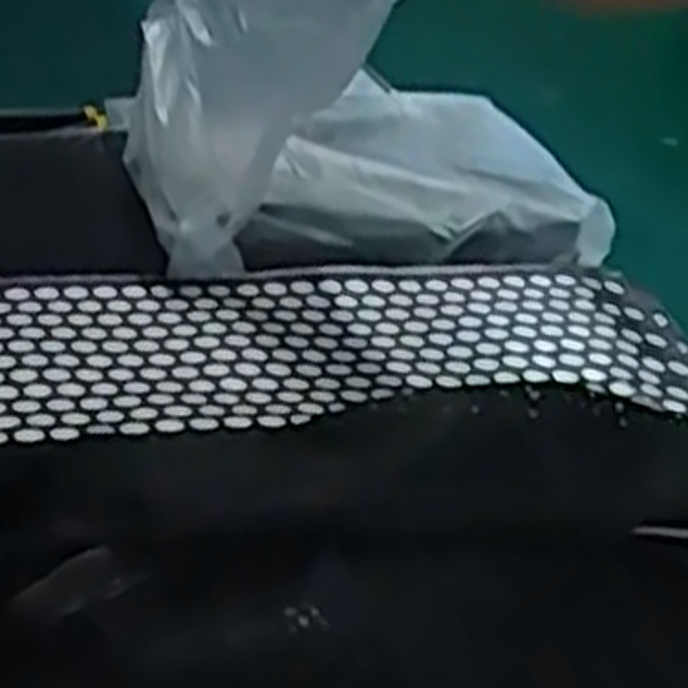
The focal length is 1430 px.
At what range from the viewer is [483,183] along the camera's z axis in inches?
25.72

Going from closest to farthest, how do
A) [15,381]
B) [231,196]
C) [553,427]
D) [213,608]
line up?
1. [213,608]
2. [553,427]
3. [15,381]
4. [231,196]

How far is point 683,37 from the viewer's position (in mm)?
1530

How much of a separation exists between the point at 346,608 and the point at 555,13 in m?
1.210

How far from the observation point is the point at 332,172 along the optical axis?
2.086 feet

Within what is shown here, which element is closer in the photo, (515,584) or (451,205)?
(515,584)

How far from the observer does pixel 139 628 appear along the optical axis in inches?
13.60

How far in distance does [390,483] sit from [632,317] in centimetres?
24.5

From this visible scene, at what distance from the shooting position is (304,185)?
0.611 meters

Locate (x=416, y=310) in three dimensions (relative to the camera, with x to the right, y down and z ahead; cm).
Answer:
(2.9, -1.4, 57.5)

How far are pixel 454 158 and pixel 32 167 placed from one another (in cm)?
20.4

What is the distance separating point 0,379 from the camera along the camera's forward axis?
0.494 metres

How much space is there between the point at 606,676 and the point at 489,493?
2.28 inches

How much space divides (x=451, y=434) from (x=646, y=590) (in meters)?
0.067

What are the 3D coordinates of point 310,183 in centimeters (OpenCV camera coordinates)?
(-1.5, -6.9, 61.3)

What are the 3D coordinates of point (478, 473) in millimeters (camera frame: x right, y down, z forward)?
(36, 35, 391)

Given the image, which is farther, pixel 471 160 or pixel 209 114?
pixel 471 160

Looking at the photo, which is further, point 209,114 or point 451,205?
point 451,205

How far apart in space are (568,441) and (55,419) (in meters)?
0.174

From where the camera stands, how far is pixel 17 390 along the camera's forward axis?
0.490m

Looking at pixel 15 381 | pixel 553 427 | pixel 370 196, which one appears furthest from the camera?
pixel 370 196

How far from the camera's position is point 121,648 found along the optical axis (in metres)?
0.346

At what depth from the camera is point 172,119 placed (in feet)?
1.879
